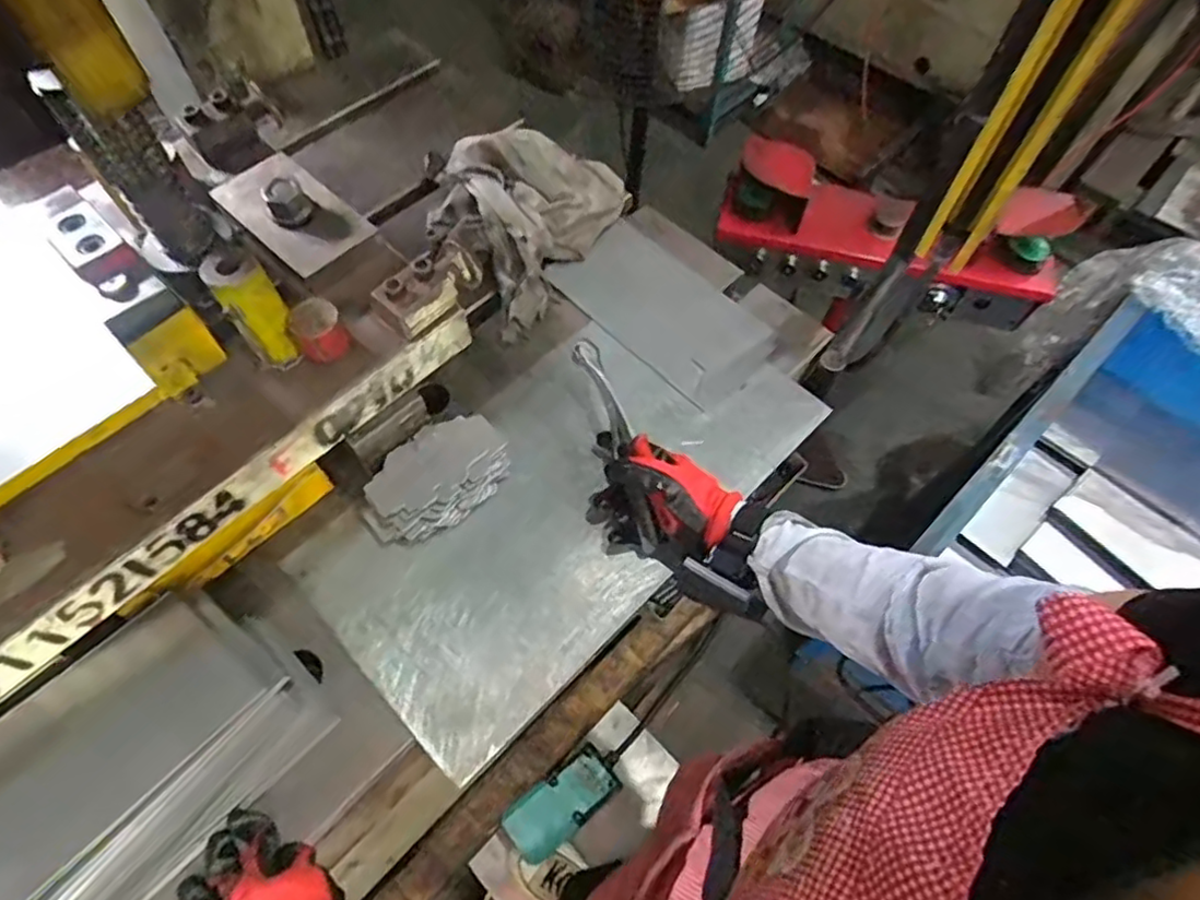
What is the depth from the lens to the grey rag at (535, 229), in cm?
76.3
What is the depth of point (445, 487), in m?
0.596
